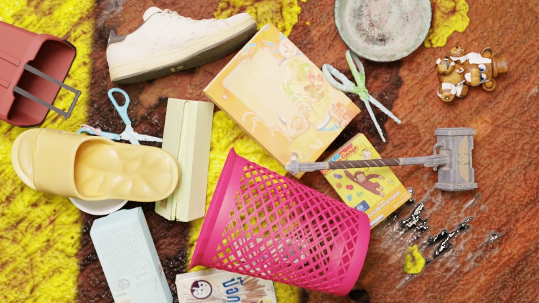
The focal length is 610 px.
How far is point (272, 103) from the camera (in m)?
0.906
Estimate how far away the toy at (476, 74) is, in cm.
98.4
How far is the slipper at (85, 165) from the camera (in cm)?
90.1
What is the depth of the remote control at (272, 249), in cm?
98.4
